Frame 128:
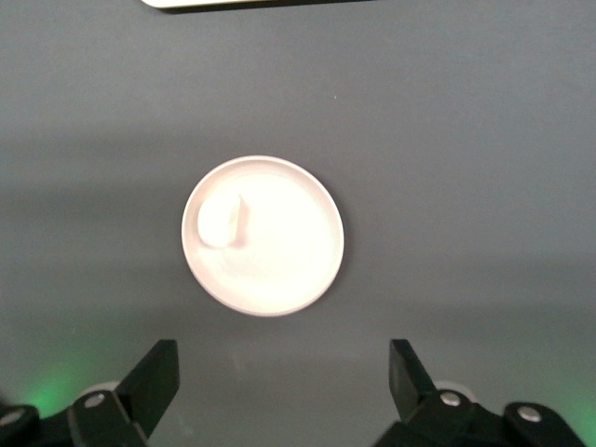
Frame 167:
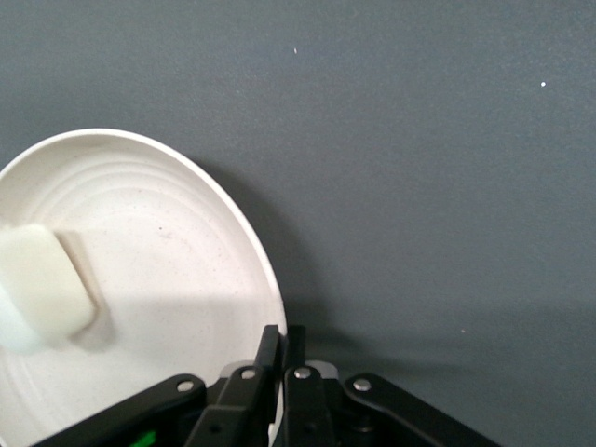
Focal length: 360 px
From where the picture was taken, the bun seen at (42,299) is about 17.0 cm away.
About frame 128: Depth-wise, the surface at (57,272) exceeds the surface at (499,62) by 10.6 cm.
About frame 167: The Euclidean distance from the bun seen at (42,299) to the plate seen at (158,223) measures 6.5 cm.
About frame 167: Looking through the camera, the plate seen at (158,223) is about 17.6 cm away.
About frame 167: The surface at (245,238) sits 15.6 cm from the camera.
